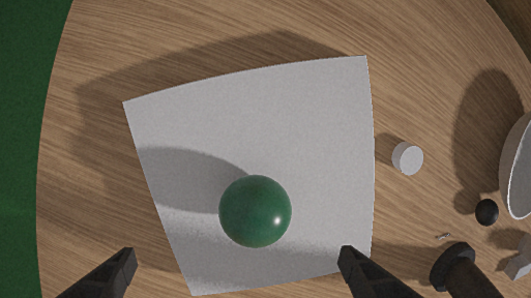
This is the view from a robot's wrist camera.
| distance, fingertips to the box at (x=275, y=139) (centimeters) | 11.6 |
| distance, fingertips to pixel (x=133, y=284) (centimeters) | 25.9 |
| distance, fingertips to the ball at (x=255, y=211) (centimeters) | 5.4 |
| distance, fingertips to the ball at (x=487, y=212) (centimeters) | 36.1 |
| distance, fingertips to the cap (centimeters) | 21.5 |
